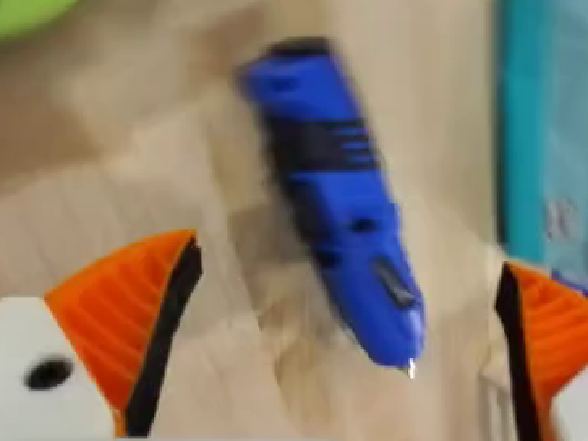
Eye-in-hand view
[request] Give your best guess for how wide the blue screwdriver is.
A) 4.8 cm B) 2.2 cm
[reply] A) 4.8 cm
